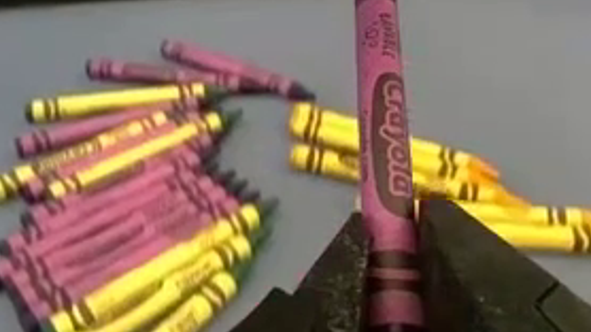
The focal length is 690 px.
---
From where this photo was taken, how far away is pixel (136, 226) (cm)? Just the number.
23.9
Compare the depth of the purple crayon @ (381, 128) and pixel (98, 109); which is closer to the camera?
purple crayon @ (381, 128)
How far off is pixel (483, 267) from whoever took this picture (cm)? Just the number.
7.9
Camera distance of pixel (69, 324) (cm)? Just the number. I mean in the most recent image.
20.3
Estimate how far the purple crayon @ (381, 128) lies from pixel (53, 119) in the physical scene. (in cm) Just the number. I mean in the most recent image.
22.9
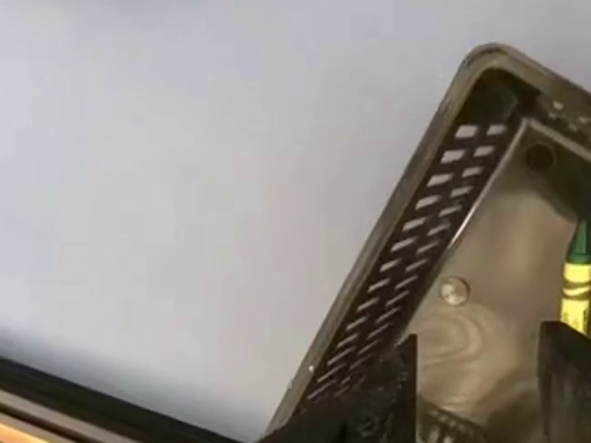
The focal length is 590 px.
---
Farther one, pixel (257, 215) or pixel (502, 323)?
pixel (257, 215)
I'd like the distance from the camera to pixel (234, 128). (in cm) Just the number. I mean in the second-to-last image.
30.2
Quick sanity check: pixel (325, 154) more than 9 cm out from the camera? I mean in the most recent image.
Yes.
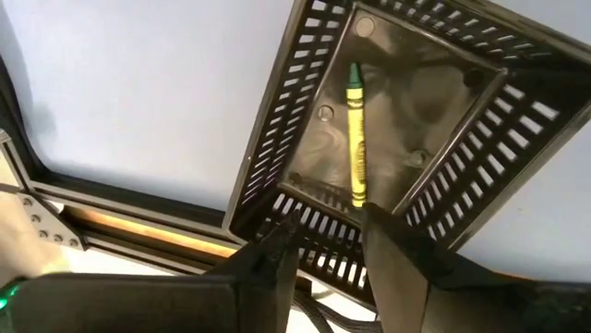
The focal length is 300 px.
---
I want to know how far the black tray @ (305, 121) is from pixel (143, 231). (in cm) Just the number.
20.6
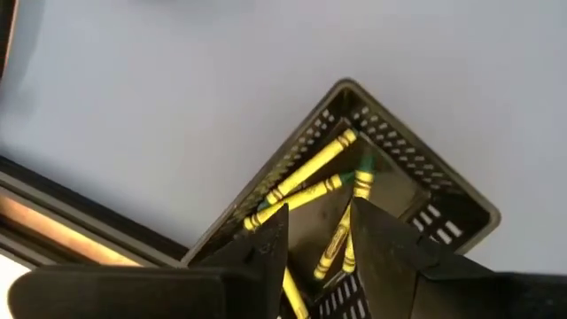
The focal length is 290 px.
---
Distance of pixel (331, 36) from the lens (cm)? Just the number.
19.7
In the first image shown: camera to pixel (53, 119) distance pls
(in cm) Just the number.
30.6
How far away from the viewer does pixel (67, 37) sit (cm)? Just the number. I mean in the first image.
37.5
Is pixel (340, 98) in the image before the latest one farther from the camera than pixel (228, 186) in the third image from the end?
No.
